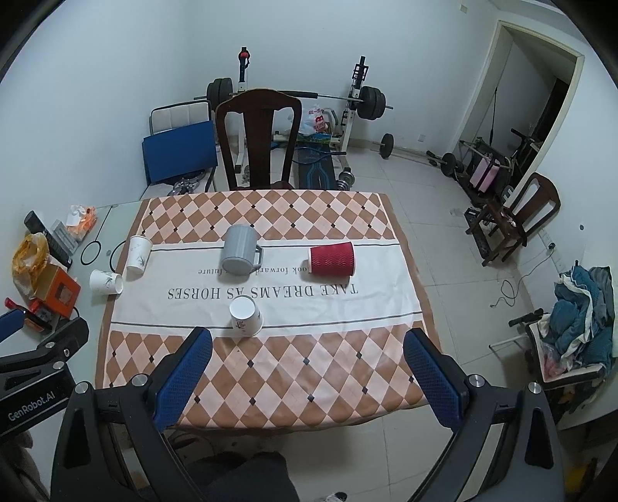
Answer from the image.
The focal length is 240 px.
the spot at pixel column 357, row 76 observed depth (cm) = 146.2
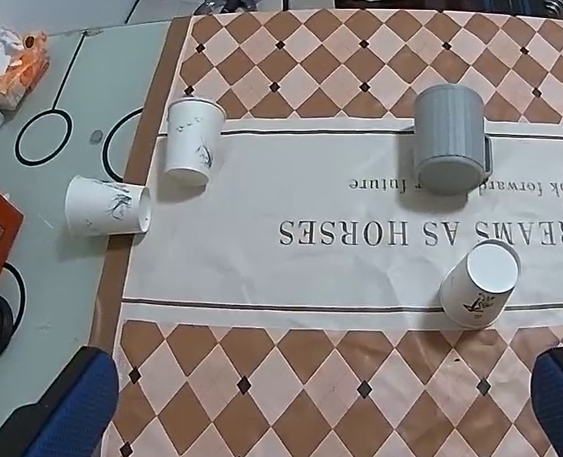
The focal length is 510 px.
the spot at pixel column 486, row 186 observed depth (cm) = 51.3
